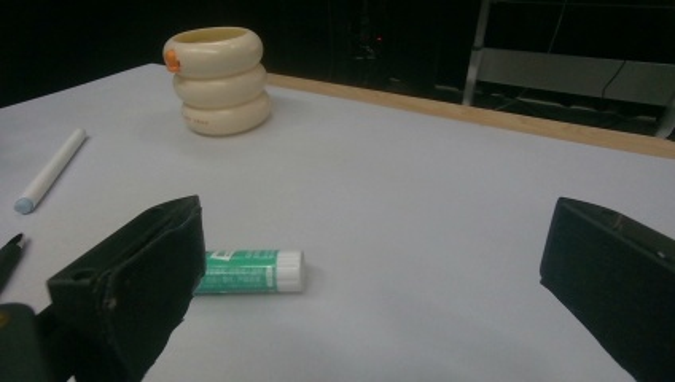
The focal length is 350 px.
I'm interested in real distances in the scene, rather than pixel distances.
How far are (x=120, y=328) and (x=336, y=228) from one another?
0.205 meters

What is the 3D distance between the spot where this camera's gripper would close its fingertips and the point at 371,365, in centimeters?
10.4

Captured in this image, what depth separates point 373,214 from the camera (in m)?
0.271

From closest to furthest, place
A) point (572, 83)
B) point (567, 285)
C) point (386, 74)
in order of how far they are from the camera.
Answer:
point (567, 285) → point (572, 83) → point (386, 74)

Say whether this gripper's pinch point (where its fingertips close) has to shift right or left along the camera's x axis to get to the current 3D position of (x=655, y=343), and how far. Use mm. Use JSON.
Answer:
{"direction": "right", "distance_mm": 49}

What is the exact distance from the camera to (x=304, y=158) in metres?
0.344

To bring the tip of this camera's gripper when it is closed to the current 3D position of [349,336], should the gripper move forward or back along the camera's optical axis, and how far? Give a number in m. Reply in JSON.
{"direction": "forward", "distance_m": 0.076}

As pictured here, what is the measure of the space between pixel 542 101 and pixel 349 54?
1049 millimetres

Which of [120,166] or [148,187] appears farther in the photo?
[120,166]

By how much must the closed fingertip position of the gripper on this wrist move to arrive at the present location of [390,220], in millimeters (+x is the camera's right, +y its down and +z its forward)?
(32, 16, 152)

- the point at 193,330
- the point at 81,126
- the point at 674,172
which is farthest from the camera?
the point at 81,126

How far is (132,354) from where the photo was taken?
60 mm

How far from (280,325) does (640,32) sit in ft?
5.916

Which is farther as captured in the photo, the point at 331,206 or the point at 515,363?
the point at 331,206

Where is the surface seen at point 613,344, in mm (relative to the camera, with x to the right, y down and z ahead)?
(56, 31, 70)

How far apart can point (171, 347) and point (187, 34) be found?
0.332m

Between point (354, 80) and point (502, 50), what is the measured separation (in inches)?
28.01

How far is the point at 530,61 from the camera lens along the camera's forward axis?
4.842 feet

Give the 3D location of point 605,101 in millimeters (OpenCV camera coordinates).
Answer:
(1315, -439, 1681)

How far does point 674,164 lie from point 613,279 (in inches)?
13.68

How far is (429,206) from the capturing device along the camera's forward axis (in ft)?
0.909

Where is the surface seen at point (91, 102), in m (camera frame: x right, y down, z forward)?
(-0.354, -0.127, 0.494)

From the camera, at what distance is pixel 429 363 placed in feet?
0.574

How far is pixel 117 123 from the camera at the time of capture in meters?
0.432

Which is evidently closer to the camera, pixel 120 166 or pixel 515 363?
pixel 515 363

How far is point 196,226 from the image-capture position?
0.079m

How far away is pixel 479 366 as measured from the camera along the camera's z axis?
0.173 metres
